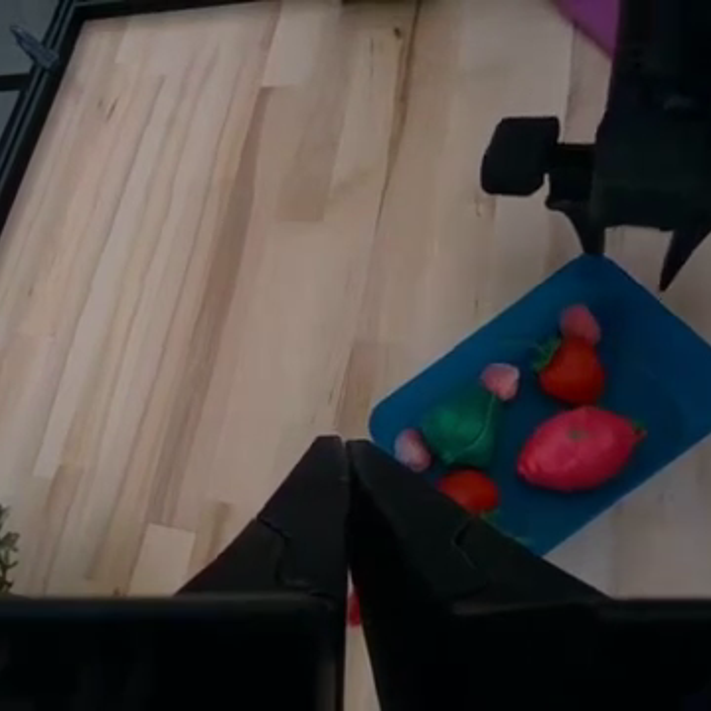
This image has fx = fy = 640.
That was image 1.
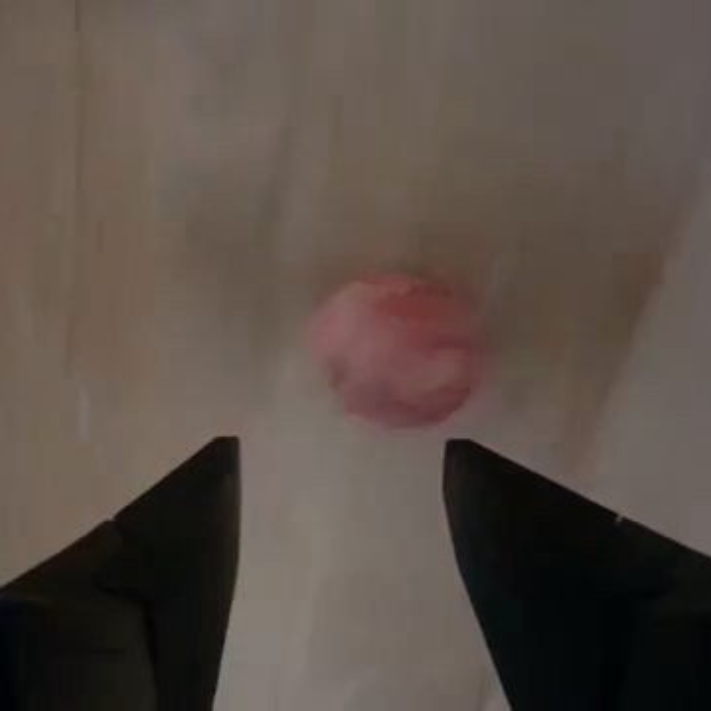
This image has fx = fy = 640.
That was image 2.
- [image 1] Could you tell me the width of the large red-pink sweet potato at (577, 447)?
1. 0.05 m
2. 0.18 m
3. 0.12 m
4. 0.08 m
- 1. 0.05 m
